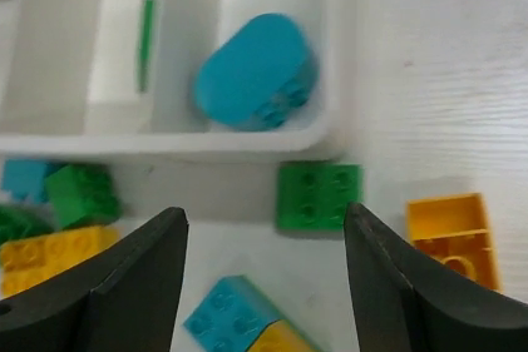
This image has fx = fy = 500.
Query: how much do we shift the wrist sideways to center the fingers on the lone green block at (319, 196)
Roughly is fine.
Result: 2 centimeters right
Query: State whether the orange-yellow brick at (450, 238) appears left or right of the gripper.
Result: right
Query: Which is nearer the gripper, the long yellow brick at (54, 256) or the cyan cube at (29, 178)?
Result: the long yellow brick
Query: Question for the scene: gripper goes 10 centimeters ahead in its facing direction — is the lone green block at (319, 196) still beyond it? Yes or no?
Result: no
